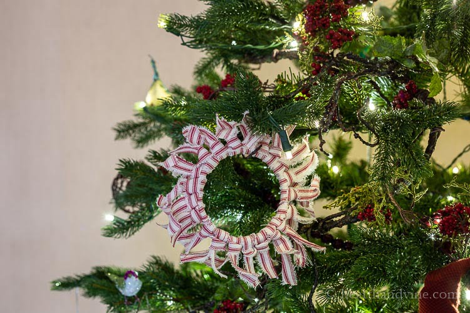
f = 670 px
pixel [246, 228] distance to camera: 27 in
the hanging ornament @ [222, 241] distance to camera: 25 in
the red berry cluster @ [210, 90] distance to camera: 30 in
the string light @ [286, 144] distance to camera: 24 in
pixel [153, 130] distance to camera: 37 in
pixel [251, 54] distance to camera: 31 in
